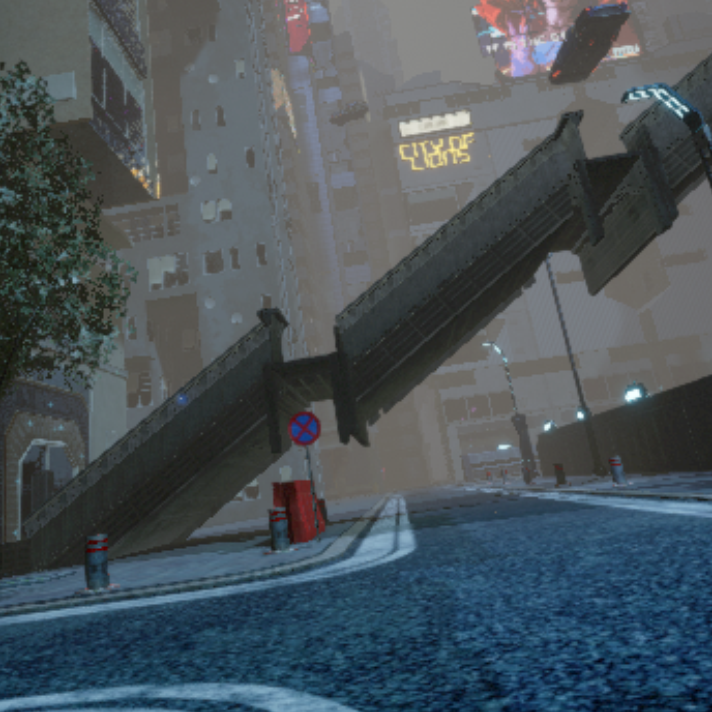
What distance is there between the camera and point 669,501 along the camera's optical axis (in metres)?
9.35

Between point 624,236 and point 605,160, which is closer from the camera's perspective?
point 605,160

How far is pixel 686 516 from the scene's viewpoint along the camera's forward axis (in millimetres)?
6984

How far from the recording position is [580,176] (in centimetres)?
1257

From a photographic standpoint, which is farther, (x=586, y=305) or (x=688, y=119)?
(x=586, y=305)

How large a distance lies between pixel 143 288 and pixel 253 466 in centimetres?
2234

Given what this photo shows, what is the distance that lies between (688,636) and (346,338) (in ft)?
35.2

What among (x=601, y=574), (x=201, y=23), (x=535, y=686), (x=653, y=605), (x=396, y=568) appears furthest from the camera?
(x=201, y=23)

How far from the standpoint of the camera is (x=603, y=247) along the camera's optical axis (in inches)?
633

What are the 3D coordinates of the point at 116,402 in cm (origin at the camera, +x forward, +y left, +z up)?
(2530, 919, -162)

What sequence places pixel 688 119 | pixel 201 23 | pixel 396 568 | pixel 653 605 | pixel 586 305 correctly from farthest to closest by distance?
pixel 586 305, pixel 201 23, pixel 688 119, pixel 396 568, pixel 653 605

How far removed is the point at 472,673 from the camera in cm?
264

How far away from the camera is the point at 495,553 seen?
613cm

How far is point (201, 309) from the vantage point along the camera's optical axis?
3537 centimetres

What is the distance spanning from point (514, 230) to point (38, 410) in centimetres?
1467

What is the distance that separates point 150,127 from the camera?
81.0 feet

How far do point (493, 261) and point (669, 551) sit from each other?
903 centimetres

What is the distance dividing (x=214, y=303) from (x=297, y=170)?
40692 millimetres

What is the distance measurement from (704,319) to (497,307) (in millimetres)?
70367

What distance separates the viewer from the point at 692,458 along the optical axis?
54.3 feet

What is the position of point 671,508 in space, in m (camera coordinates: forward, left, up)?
(8.08, -3.61, -1.68)

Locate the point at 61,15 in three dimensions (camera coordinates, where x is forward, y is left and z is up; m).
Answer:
(19.13, 9.22, 10.67)

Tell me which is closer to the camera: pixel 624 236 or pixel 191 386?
pixel 191 386
